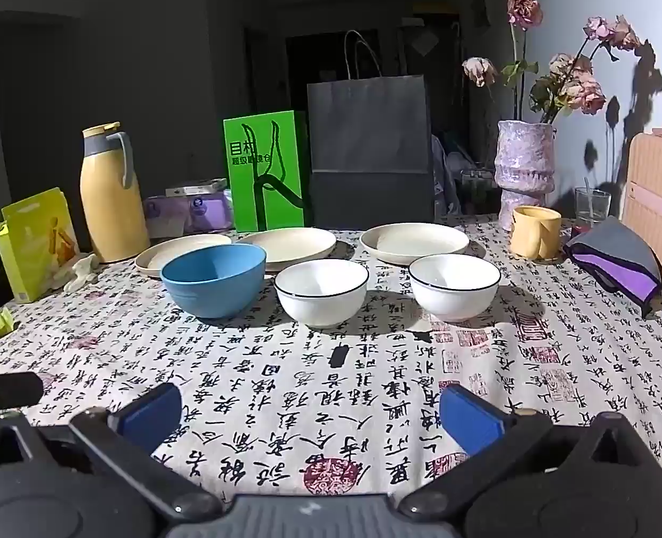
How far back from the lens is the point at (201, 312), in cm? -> Maybe 49.8 centimeters.
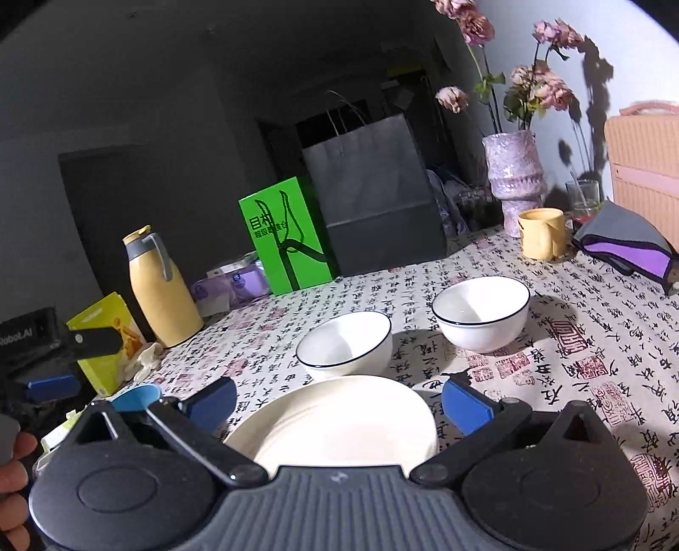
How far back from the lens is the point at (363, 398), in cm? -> Maybe 31.0 centimeters.
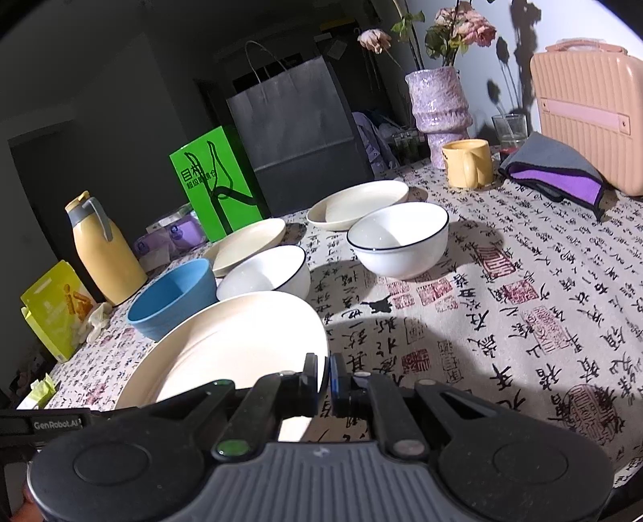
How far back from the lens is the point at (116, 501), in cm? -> Maybe 3.2 centimeters.
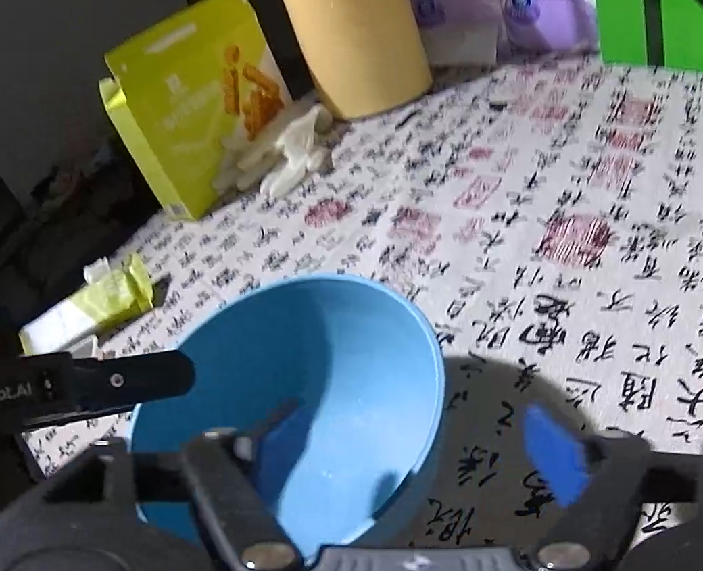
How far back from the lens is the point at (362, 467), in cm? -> Maybe 24.6 centimeters.
